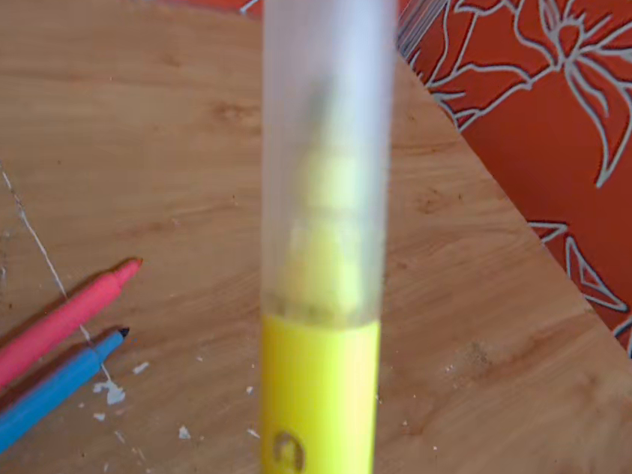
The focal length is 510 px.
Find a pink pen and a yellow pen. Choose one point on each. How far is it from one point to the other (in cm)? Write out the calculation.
Pink pen: at (7, 364), depth ≈ 25.1 cm
Yellow pen: at (331, 14), depth ≈ 5.2 cm
Difference in the image plane ≈ 16.7 cm
Depth difference = 25.1 - 5.2 = 19.9 cm
Total distance = √(difference in the image plane² + depth difference²) = √(16.7² + 19.9²) = 26.0 cm
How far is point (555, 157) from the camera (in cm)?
68.3
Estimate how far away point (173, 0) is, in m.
0.565
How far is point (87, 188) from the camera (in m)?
0.348
